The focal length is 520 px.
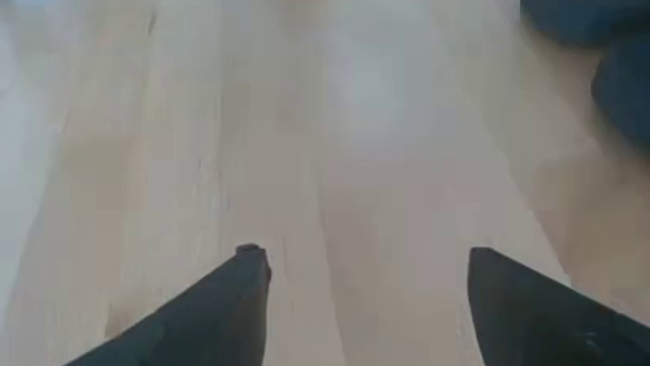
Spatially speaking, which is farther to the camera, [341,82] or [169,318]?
[341,82]

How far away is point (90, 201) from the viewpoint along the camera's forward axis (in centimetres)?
26.2

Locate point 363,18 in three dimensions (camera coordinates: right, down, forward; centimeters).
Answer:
(2.6, -11.1, 35.5)

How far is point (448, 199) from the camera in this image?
0.240 m

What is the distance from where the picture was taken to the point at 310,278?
0.714 feet

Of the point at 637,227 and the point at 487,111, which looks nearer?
the point at 637,227

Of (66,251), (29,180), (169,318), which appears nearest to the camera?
(169,318)

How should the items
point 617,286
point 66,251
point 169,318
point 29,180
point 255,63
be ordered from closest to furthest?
point 169,318 < point 617,286 < point 66,251 < point 29,180 < point 255,63

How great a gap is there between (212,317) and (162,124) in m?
0.243

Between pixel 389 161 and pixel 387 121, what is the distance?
1.21 inches

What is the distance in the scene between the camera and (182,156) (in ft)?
0.912

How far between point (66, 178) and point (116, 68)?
10.1 centimetres

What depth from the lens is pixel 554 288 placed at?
0.084 meters

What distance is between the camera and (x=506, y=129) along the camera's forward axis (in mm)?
268

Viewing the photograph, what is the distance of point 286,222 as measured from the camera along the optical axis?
0.240 meters

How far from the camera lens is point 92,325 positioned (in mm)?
213

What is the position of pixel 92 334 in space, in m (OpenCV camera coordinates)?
(-0.094, 0.062, 0.210)

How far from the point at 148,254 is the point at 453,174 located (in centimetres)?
14.7

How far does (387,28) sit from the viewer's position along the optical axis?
343mm

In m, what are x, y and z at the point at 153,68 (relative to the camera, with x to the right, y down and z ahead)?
(-0.111, -0.074, 0.339)

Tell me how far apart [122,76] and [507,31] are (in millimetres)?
246

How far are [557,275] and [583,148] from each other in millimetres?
78

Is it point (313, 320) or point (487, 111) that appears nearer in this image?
point (313, 320)
